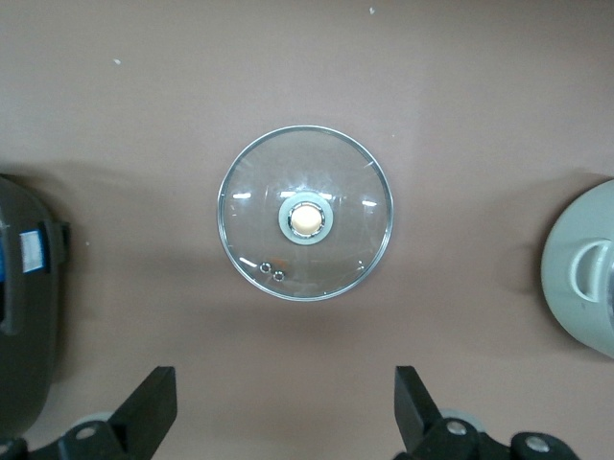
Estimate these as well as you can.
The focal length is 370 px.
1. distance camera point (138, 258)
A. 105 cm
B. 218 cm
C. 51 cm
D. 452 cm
C
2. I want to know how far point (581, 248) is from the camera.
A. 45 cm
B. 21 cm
A
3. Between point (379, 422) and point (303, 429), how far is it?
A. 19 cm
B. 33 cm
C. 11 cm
C
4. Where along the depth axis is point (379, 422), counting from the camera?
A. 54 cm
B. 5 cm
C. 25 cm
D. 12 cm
A
